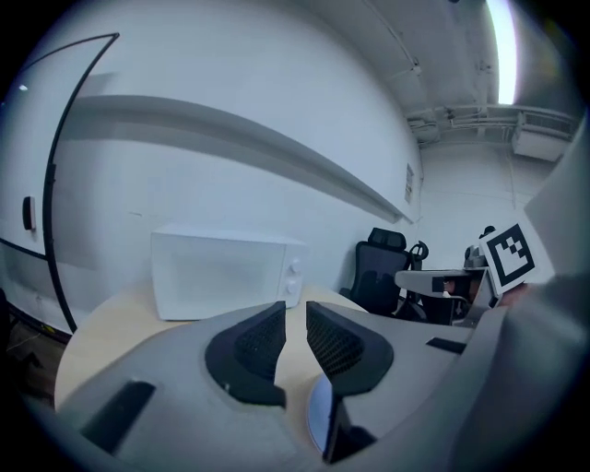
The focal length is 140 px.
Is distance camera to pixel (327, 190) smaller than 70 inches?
yes
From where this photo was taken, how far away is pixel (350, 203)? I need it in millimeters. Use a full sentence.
The range from the camera to pixel (350, 203) is 1192 millimeters.
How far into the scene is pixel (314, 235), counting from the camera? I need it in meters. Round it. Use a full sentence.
From where the picture was taken, pixel (314, 235) is about 1.02 meters away.
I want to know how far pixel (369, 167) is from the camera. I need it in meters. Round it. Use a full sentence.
Pixel (369, 167) appears at a camera distance of 1.02 meters.
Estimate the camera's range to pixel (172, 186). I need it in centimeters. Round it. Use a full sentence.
The camera sees pixel (172, 186) at a depth of 52 centimeters.
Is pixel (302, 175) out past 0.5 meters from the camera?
yes
